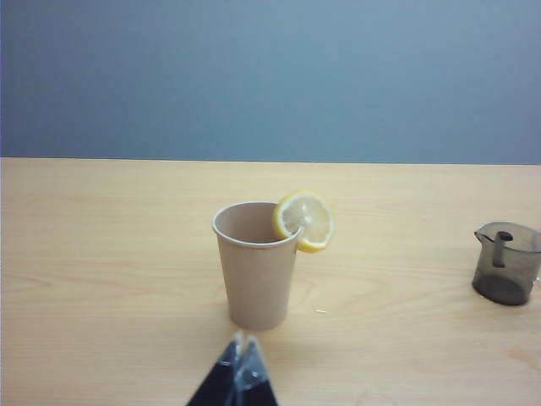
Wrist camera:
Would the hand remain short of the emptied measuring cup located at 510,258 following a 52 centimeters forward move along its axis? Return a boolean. False
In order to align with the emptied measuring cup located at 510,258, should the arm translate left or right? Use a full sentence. Aligning the TCP with the emptied measuring cup located at 510,258 requires a shift to the right.
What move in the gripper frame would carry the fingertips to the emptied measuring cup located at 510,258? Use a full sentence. In gripper coordinates, the offset from the fingertips to the emptied measuring cup located at 510,258 is 21.6 centimeters right, 13.1 centimeters down and 21.7 centimeters forward.
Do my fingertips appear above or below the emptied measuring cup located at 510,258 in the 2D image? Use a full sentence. The fingertips appear below the emptied measuring cup located at 510,258 in the 2D image.
